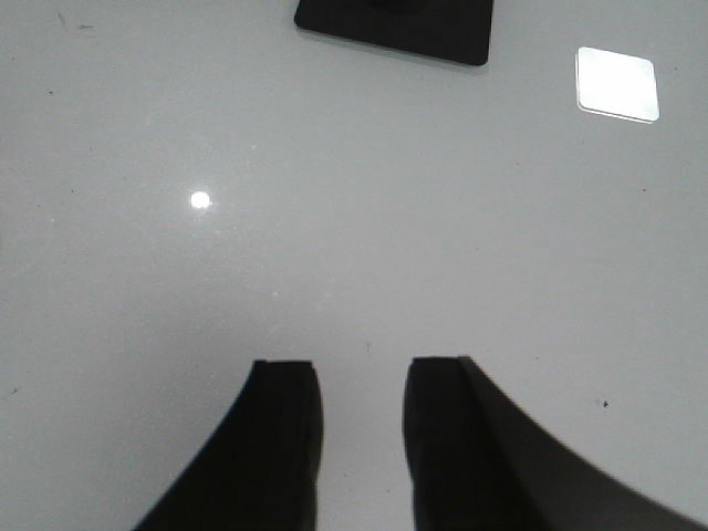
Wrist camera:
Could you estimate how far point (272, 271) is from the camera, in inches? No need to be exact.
14 inches
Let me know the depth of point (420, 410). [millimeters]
96 millimeters
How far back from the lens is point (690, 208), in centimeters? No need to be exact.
41 centimeters
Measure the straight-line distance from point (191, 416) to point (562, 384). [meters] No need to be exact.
0.22 meters
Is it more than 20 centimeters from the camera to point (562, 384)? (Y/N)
Y
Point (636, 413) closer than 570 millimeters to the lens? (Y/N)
Y
